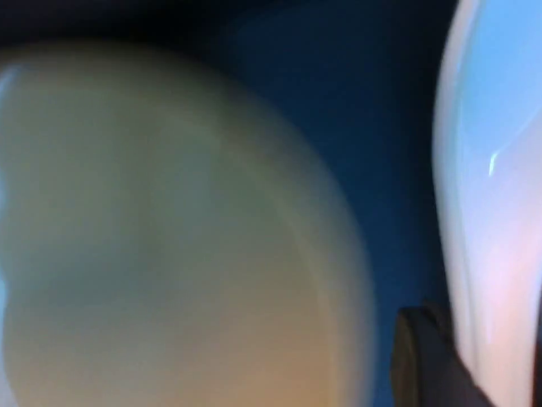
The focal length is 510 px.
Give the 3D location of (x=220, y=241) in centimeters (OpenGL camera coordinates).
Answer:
(-2.6, -1.9, -26.0)

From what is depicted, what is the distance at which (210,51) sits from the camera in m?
0.248

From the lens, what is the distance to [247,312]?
266 mm

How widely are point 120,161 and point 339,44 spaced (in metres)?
0.123

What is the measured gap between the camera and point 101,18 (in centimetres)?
22.6

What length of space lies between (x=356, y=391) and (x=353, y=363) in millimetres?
16

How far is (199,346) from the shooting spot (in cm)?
26.3

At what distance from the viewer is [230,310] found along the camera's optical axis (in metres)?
0.264

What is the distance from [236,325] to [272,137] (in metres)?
0.099

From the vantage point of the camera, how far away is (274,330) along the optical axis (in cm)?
26.9

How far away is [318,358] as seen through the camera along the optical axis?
0.902 feet

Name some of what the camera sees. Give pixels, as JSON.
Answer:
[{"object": "white soup spoon", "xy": [498, 237]}]

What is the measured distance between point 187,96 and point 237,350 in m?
0.132

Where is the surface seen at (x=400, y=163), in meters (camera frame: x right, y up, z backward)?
(0.069, 0.021, -0.272)

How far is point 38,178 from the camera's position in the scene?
241 mm
